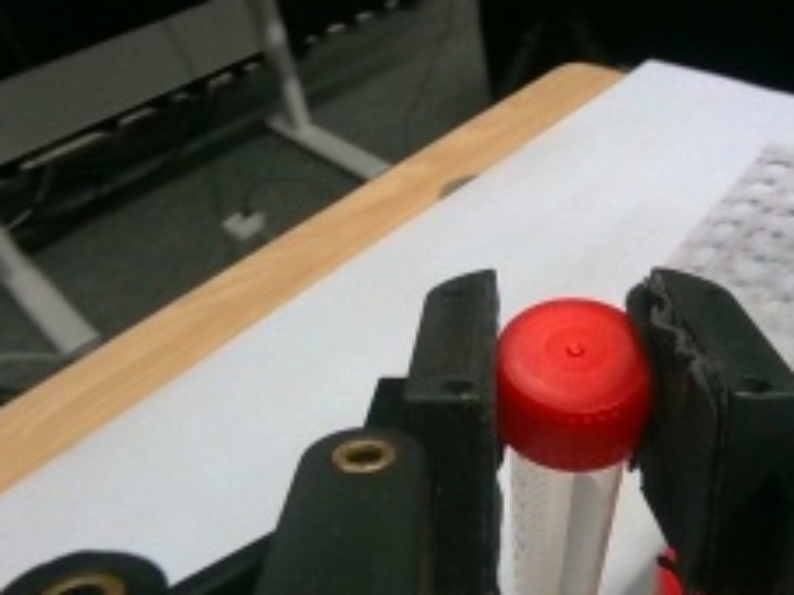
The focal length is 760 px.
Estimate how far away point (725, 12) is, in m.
1.293
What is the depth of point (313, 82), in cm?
226.7
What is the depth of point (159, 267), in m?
1.640
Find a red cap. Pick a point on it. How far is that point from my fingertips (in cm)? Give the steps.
Where the fingertips would meet: pixel (564, 363), depth ≈ 11.4 cm
Red cap: pixel (575, 372), depth ≈ 9.2 cm
Ahead = object depth − fingertip depth = 9.2 − 11.4 = -2.2 cm
Right of the fingertips ≈ -0.1 cm
Down from the fingertips ≈ 0.0 cm
Straight-line distance = √(ahead² + right² + down²) = √((-2.2)² + (-0.1)² + 0.0²) = 2.2 cm
